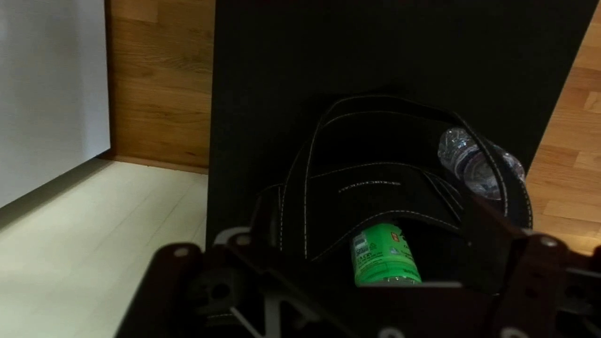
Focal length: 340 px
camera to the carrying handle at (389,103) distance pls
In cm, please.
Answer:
52.4 cm
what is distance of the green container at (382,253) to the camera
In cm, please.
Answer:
35.7 cm
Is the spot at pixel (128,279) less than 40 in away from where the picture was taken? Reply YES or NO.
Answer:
YES
